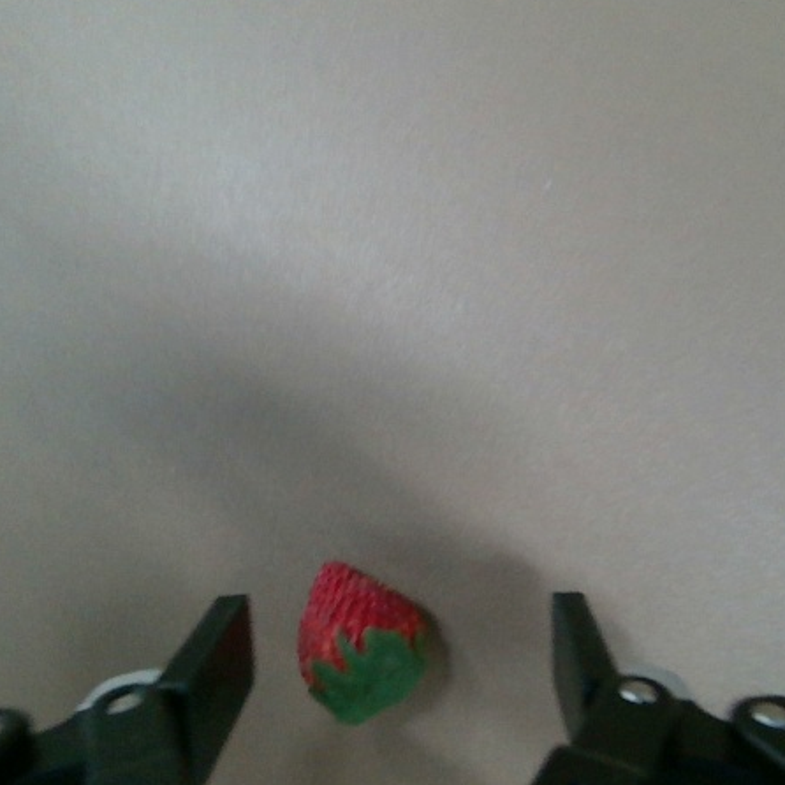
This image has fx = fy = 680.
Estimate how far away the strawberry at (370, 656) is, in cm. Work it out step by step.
Real size ≈ 3.2 cm
Opposite edges: (301, 619), (415, 681)
Size in pixels = √((415 - 301)² + (681 - 619)²) = 130 px
Depth = focal length × real size / size in pixels = 680 × 3.2 / 130 = 16.7 cm
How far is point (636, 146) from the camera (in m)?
0.19
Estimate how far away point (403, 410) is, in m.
0.19
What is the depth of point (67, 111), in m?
0.23
